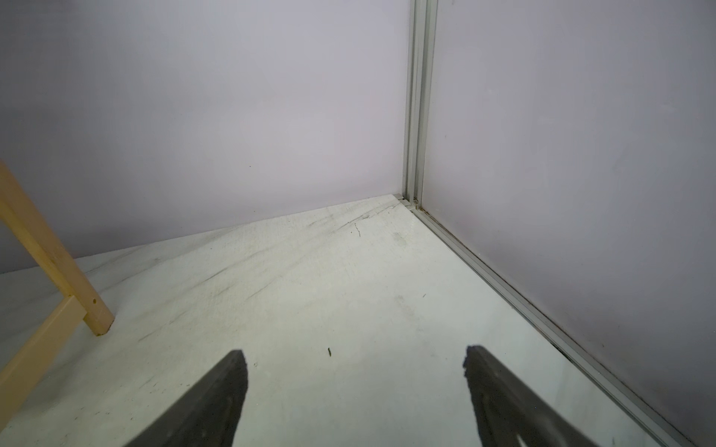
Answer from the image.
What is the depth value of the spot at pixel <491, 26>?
28.8 centimeters.
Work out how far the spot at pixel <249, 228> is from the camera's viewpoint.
42.1 centimeters.
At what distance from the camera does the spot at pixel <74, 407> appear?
20.3 centimeters.
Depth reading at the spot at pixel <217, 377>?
7.8 centimeters.
